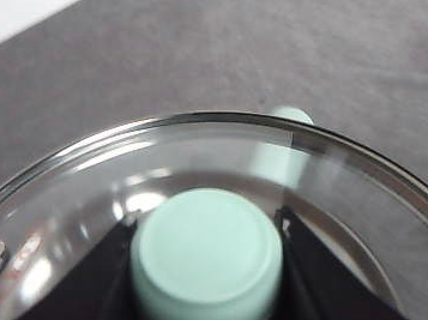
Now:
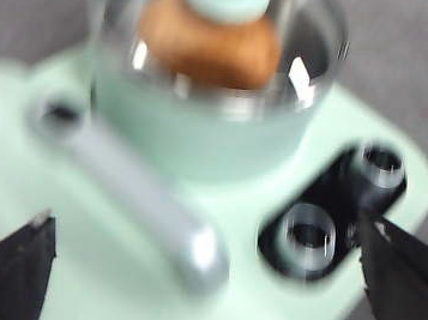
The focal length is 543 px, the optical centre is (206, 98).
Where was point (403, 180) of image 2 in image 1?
out of view
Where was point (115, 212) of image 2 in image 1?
out of view
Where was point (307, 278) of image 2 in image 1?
out of view
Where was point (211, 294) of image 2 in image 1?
out of view
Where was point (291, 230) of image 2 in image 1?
out of view
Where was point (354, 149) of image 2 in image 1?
out of view
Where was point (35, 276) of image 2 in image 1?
on the gripper
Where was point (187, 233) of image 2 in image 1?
out of view
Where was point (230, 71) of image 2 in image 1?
out of view
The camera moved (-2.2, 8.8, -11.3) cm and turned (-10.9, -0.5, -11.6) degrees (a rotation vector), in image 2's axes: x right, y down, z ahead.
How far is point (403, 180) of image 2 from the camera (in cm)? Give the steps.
Same point in image 1: out of view, so can't triangulate
Estimated depth ≈ 37.1 cm
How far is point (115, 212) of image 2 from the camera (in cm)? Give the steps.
Same point in image 1: out of view, so can't triangulate
Estimated depth ≈ 29.3 cm
